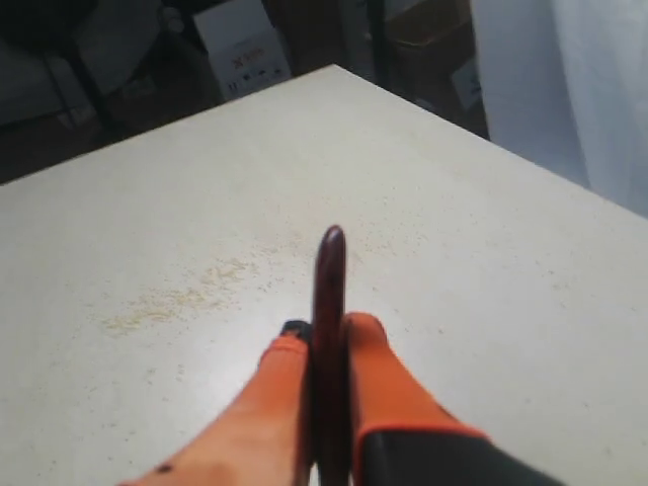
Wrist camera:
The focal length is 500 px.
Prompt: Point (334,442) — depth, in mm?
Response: 99mm.

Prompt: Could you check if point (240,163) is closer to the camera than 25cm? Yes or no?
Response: No.

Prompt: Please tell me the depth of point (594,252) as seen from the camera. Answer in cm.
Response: 33.4cm.

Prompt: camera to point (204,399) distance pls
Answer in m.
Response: 0.306m.

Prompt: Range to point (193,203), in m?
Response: 0.514m.

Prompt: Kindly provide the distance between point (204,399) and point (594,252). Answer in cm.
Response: 26.9cm.

